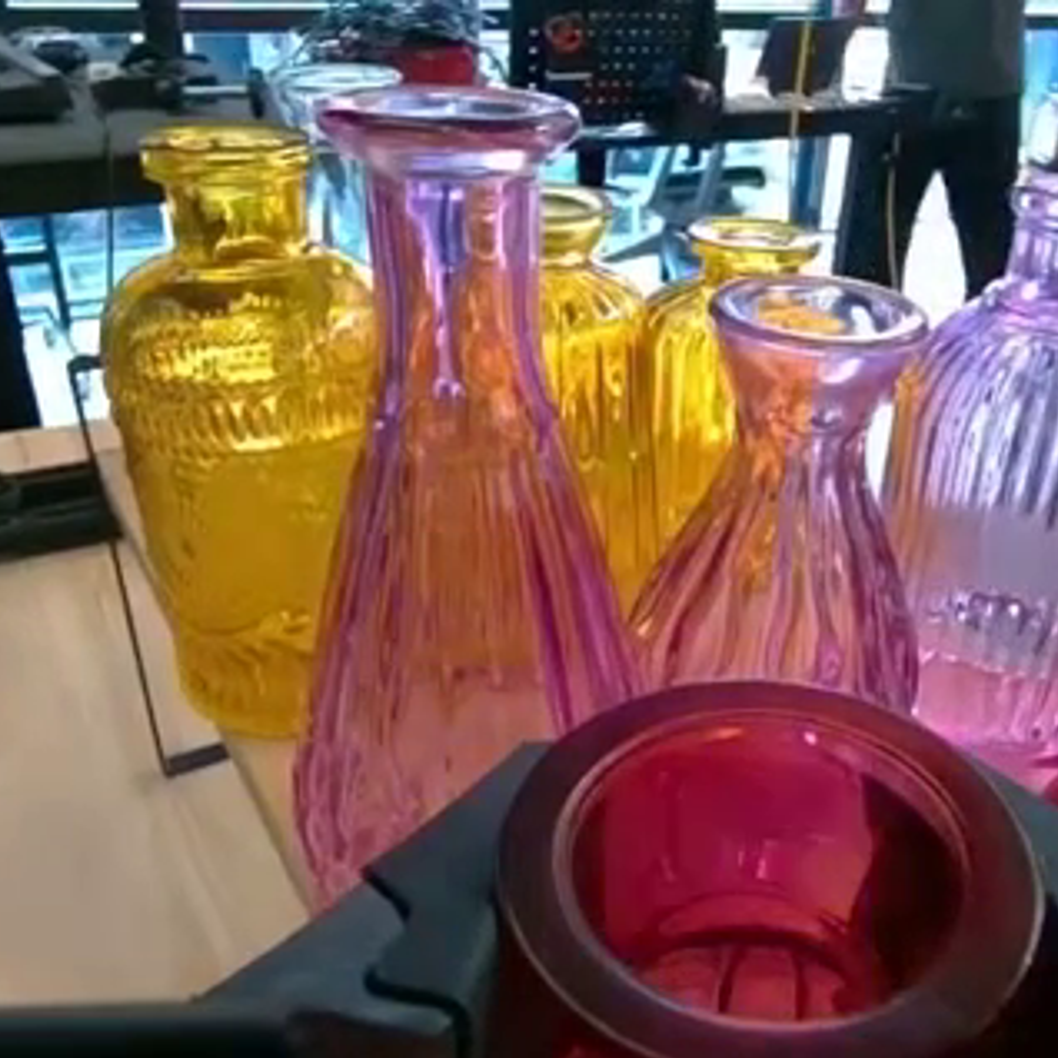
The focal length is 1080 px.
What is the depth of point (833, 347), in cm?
17.6
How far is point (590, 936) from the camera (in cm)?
7.1
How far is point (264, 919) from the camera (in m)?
0.391
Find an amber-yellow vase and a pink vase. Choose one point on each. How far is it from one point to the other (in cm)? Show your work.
Amber-yellow vase: at (241, 321), depth ~ 21.9 cm
Pink vase: at (477, 637), depth ~ 16.8 cm
Offset across the image ~ 8.4 cm
Depth offset = 21.9 - 16.8 = 5.1 cm
Straight-line distance = sqrt(offset across the image**2 + depth offset**2) = sqrt(8.4**2 + 5.1**2) = 9.8 cm
